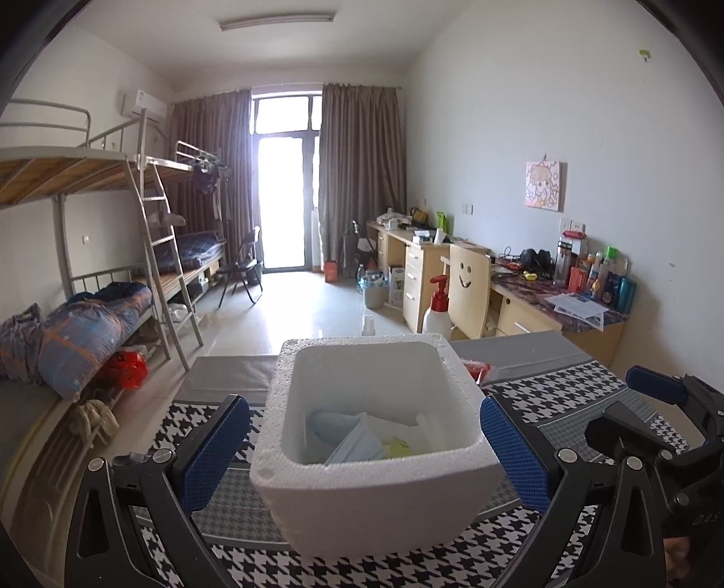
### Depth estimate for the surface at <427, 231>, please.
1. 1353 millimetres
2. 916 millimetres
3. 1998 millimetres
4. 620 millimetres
3.

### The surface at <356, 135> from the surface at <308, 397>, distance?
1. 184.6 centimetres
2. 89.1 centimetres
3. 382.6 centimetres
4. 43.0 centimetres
3.

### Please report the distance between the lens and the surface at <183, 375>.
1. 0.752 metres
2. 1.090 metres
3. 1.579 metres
3.

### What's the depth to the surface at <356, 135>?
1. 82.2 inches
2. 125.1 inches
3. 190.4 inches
2.

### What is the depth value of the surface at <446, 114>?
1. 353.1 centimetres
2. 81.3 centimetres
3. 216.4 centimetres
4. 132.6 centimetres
3.

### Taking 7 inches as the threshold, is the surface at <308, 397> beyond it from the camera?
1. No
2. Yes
2.

